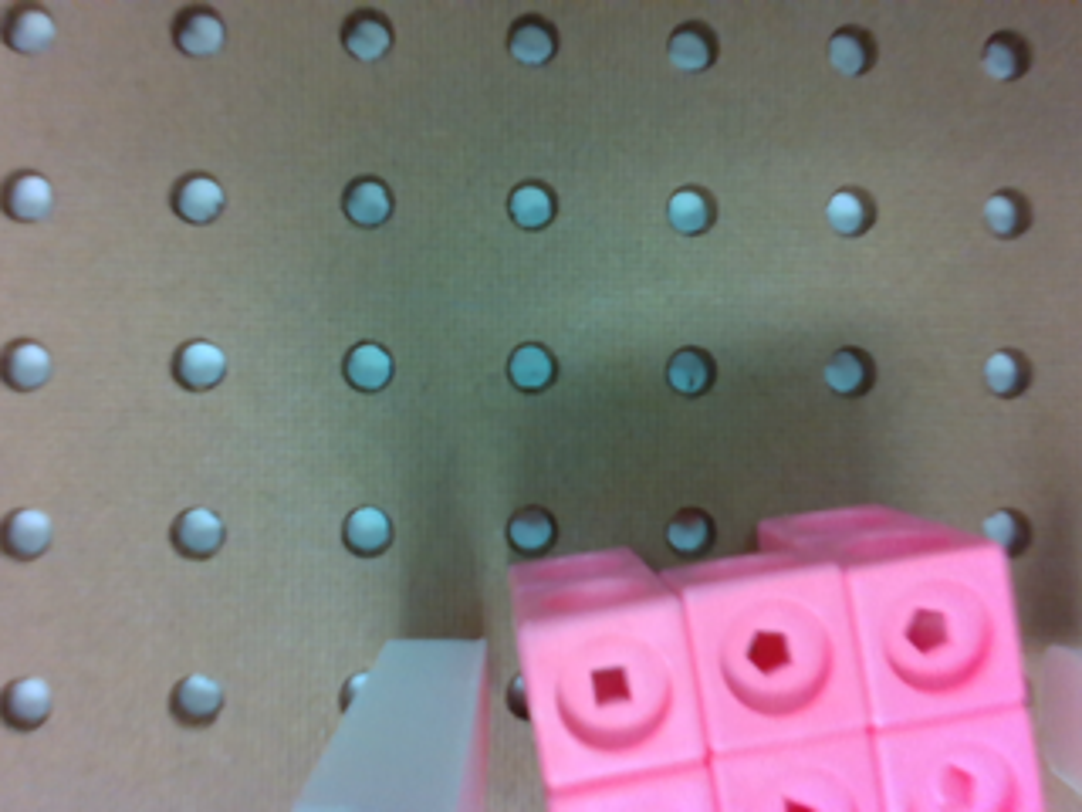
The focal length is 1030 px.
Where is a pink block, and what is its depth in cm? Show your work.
Location: (779, 678)
Opposite edges: (749, 557), (785, 743)
Apparent size = √((785 − 749)² + (743 − 557)²) = 189 px
Real size ≈ 2.3 cm
Depth = focal length × real size ÷ apparent size = 1030 × 2.3 ÷ 189 = 12.5 cm
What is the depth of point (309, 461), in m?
0.158
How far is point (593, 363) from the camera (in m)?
0.161
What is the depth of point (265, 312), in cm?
15.8
